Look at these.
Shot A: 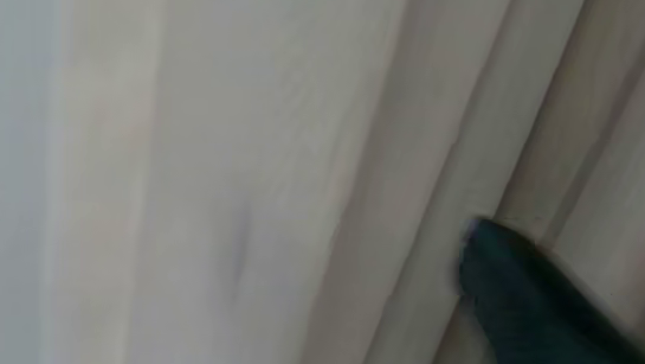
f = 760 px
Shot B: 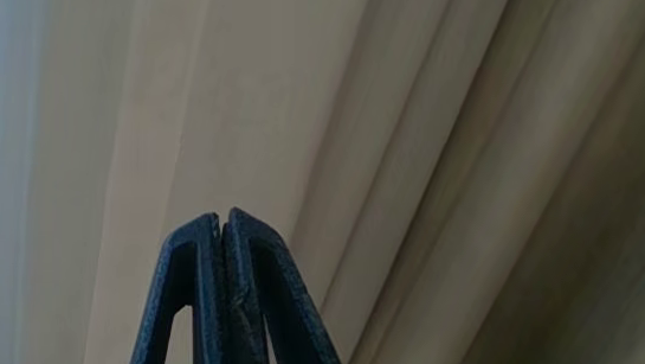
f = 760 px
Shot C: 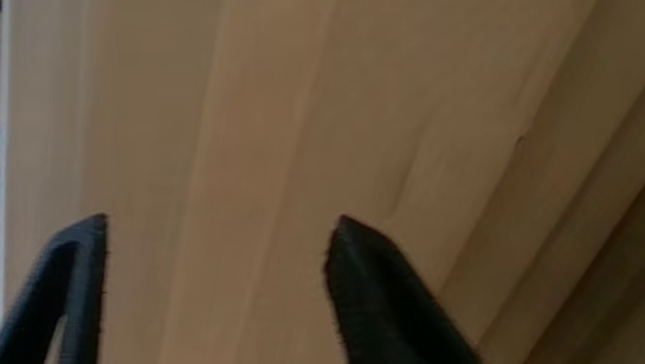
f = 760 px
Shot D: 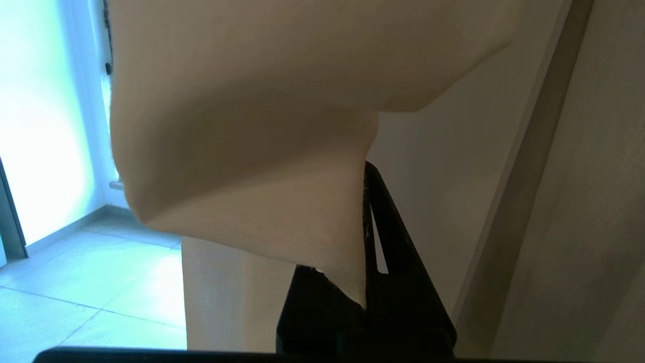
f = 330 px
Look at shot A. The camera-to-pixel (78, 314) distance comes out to 13 in.
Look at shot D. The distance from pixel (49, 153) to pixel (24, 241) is 22 in.
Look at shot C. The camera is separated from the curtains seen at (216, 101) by 12 in.
